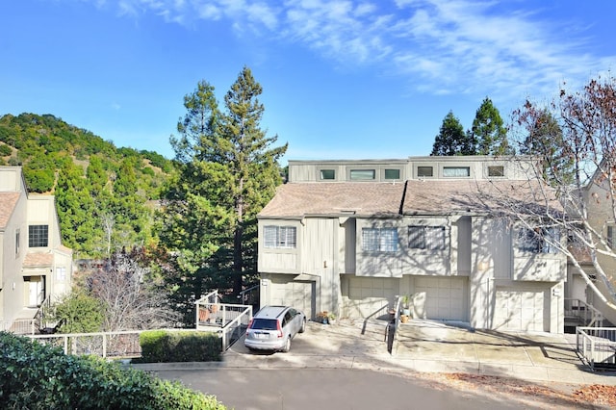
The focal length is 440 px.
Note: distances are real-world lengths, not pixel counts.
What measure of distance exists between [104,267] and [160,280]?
4983 millimetres

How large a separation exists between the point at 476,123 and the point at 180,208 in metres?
28.0

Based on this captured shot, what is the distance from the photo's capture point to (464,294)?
21.1 metres

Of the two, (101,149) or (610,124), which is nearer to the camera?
(610,124)

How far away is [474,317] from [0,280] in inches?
909

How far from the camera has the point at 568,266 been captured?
23.5 meters

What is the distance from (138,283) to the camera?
85.3 feet

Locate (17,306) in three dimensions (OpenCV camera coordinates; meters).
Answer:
(-16.64, 5.82, 25.06)

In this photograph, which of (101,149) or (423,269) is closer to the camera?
(423,269)

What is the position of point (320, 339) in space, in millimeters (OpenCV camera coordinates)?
(554, 5722, 18625)

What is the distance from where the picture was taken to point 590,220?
73.7ft

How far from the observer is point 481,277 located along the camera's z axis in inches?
789

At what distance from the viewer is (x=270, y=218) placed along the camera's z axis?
21.6 metres

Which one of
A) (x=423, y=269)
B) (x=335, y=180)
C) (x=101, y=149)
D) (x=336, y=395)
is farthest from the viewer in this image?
(x=101, y=149)

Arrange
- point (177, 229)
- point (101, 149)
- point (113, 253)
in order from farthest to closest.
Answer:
1. point (101, 149)
2. point (113, 253)
3. point (177, 229)

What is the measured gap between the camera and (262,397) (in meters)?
13.0

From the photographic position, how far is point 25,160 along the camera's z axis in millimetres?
59281

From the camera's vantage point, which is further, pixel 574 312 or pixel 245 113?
pixel 245 113

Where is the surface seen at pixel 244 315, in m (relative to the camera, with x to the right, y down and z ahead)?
(-3.06, 5.34, 21.19)

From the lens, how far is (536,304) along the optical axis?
65.1 feet

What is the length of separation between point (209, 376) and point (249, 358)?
186 cm

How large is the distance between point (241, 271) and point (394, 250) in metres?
11.4

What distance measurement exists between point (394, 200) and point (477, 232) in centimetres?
450
